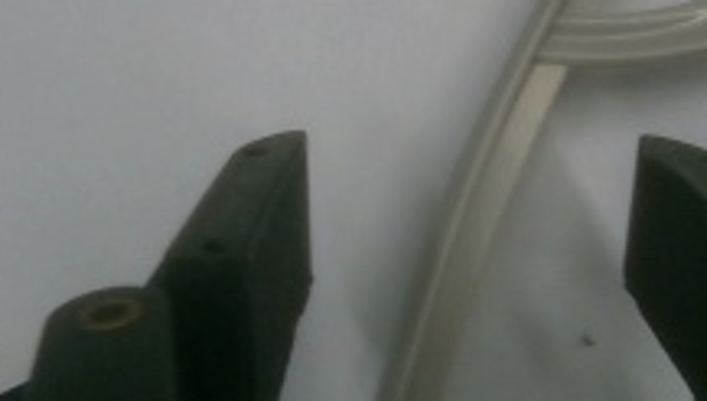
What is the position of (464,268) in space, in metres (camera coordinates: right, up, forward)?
(0.019, -0.011, 0.119)

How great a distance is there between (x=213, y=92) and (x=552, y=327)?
7.3 centimetres

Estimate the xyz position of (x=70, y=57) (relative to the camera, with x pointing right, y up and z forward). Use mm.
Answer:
(-53, 27, 136)

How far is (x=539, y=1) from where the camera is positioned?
0.128 m

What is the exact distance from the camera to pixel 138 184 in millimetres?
130

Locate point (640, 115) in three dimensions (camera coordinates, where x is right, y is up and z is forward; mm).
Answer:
(51, 15, 122)

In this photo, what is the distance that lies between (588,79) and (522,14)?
1.7cm

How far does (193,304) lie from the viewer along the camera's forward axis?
69 mm

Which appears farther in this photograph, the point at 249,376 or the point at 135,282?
the point at 135,282

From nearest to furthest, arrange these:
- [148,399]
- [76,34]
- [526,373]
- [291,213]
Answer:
[148,399]
[291,213]
[526,373]
[76,34]

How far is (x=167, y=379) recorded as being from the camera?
0.190 feet

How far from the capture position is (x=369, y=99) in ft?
0.420

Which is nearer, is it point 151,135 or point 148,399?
point 148,399

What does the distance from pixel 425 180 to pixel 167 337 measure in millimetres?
69

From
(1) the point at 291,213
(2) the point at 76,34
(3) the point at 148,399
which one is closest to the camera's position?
(3) the point at 148,399

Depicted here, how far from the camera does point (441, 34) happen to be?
12.9 centimetres

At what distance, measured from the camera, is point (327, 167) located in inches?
4.98

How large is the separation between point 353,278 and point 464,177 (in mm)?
26

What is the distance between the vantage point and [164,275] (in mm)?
69

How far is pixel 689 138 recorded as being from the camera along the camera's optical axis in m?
0.120

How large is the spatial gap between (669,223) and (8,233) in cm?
11.0

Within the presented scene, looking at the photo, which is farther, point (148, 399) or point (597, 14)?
point (597, 14)

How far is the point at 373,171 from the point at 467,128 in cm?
1.8
